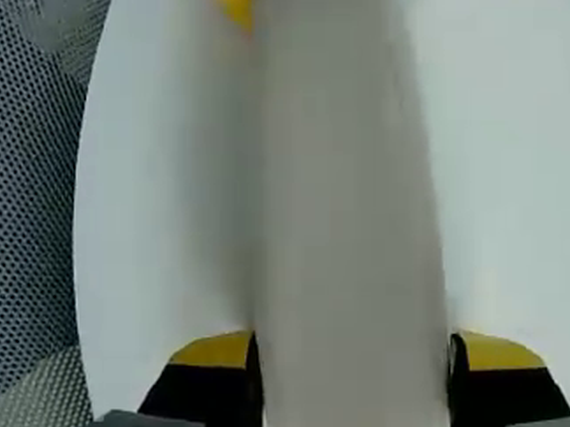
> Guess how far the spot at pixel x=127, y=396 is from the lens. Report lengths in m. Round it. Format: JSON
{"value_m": 0.14}
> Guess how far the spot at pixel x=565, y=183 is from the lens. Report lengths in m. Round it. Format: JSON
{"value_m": 0.12}
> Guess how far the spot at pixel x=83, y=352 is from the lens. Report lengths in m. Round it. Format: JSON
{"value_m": 0.15}
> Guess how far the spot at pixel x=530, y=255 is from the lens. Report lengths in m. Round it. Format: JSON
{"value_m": 0.12}
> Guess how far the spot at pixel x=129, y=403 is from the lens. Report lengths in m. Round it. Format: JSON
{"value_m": 0.14}
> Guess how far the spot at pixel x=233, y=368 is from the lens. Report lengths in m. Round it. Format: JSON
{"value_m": 0.09}
